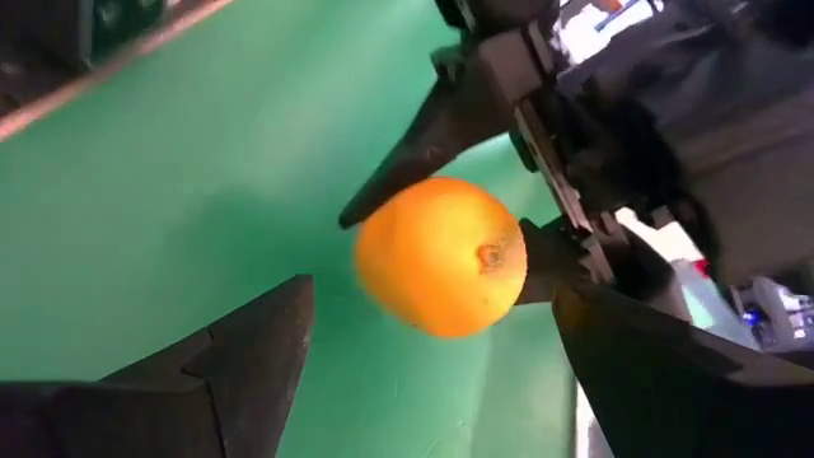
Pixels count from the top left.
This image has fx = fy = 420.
(1) Along the gripper's pointing direction, how far is the fingertip plane from the orange-yellow fruit at [439, 242]?
Solution: roughly 1.3 centimeters
(2) What is the two-direction offset between the gripper axis and the orange-yellow fruit at [439, 242]?
Solution: 0.1 centimeters left / 1.0 centimeters up
